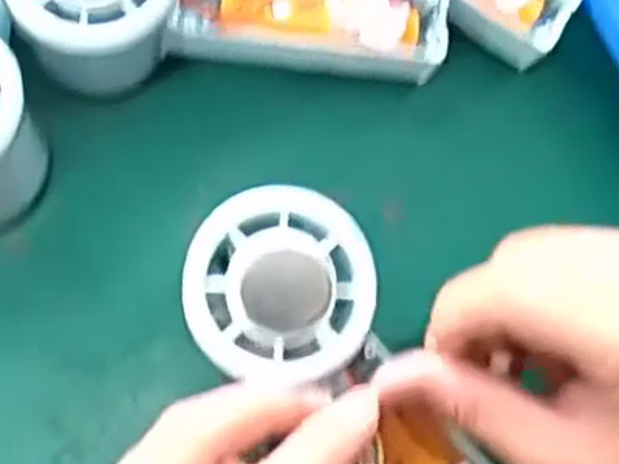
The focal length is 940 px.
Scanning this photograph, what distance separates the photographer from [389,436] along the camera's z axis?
0.299 metres

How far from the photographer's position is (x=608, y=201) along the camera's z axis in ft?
1.148

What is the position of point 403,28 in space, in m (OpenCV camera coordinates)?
(0.032, -0.071, 0.328)

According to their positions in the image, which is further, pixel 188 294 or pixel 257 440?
pixel 188 294

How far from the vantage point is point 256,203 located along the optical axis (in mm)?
284

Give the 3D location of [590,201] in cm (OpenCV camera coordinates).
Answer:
(10.2, -1.1, 35.2)

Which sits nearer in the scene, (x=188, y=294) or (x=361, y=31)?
(x=188, y=294)

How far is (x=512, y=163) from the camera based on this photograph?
35.7cm

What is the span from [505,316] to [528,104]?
5.00 inches

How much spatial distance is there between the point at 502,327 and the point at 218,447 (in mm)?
81

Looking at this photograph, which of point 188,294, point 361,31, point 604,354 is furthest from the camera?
point 361,31

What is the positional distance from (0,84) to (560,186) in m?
0.204

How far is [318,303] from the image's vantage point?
28.2 cm

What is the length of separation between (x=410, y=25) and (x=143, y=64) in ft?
0.320

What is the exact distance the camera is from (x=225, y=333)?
0.278 meters

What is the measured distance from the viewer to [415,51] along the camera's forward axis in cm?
33.0

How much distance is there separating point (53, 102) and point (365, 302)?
0.454 feet

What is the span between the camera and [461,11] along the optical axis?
1.093 feet

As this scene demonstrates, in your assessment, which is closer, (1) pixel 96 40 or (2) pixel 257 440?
(2) pixel 257 440

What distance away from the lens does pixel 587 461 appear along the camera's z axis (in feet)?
0.852

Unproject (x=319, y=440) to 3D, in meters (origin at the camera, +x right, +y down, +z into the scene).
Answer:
(0.002, 0.053, 0.243)

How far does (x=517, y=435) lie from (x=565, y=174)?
12.2 centimetres

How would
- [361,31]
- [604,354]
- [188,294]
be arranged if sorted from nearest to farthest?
[604,354]
[188,294]
[361,31]
